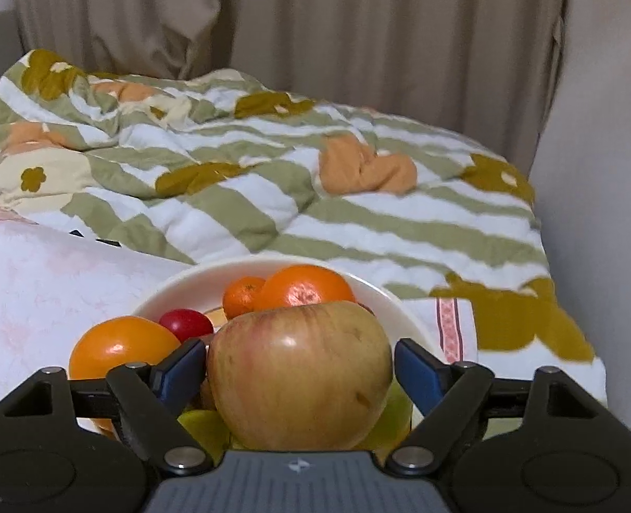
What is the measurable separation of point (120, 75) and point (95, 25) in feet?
0.798

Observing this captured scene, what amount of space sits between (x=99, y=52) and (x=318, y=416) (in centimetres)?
159.8

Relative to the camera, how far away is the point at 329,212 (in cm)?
72.2

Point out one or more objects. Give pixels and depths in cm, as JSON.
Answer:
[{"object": "large red-yellow apple", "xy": [300, 375], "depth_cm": 11.1}, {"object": "white bowl", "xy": [167, 292], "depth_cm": 23.8}]

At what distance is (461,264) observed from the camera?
2.041 feet

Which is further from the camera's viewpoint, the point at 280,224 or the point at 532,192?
the point at 532,192

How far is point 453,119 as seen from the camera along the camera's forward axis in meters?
1.251

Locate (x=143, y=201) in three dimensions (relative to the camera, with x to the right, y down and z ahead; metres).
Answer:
(-0.332, -0.106, 0.698)

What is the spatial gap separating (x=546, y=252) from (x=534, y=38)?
676 mm

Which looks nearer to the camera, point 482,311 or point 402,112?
point 482,311

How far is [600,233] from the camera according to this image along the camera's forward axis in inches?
26.85

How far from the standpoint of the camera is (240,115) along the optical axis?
3.334 ft

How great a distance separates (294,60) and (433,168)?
71.9 cm

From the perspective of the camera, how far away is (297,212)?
706mm

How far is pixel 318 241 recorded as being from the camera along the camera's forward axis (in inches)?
25.56

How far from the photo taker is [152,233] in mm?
547

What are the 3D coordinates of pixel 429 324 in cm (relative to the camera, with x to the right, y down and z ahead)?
(9.0, 5.3, 29.4)

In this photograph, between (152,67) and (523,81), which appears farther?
(152,67)
